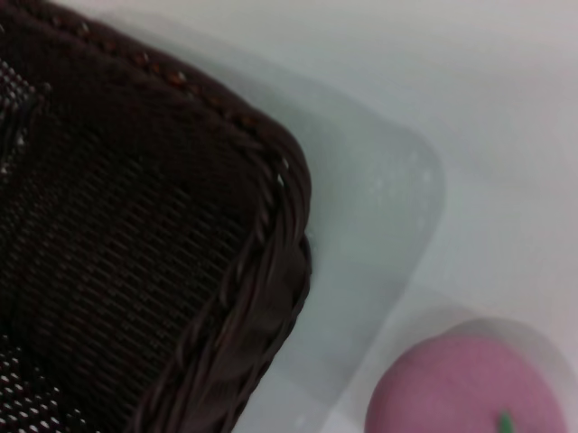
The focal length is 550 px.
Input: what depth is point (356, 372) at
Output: 0.334 m
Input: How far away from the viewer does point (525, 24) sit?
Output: 0.315 m
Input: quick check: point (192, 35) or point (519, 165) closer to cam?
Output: point (519, 165)
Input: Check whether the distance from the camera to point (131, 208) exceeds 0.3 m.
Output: yes
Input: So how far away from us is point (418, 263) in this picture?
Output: 0.323 m
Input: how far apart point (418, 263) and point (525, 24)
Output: 0.150 m
